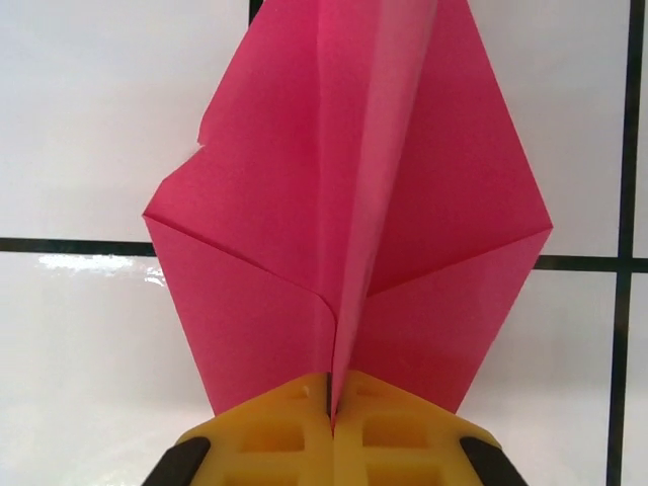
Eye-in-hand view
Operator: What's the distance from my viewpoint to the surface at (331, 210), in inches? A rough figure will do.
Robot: 4 inches
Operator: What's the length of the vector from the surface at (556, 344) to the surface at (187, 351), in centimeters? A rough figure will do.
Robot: 10 centimeters
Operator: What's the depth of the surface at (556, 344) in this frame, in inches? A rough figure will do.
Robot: 4 inches
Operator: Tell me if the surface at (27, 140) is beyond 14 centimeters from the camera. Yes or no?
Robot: No
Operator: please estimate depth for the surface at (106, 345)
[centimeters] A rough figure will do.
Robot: 11 centimeters
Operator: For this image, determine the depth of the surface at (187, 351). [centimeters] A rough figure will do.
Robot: 11 centimeters
